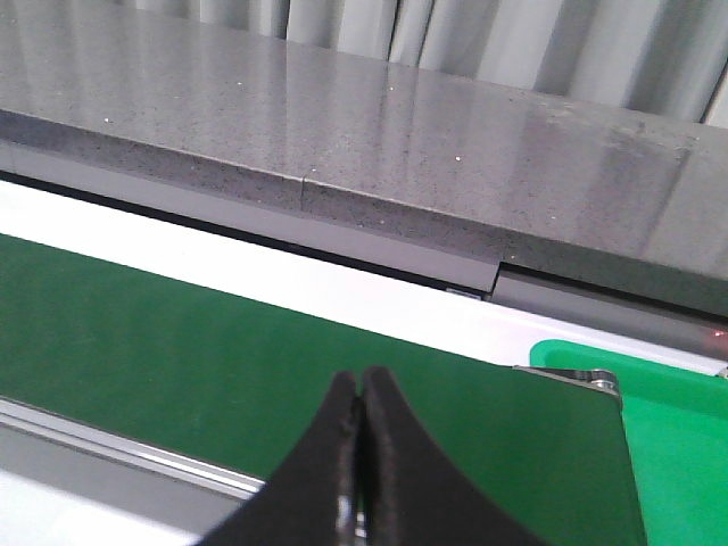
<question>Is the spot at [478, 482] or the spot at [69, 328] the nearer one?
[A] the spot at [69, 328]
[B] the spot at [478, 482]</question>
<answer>B</answer>
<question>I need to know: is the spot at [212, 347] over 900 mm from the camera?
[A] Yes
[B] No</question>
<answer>B</answer>
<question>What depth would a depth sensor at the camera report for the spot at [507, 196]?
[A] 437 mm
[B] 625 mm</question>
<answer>B</answer>
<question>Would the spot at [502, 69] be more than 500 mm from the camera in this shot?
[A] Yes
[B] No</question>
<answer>A</answer>
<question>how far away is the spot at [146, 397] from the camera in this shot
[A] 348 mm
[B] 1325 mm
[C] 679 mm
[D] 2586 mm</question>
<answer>A</answer>
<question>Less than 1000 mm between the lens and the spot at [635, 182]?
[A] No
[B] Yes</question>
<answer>B</answer>
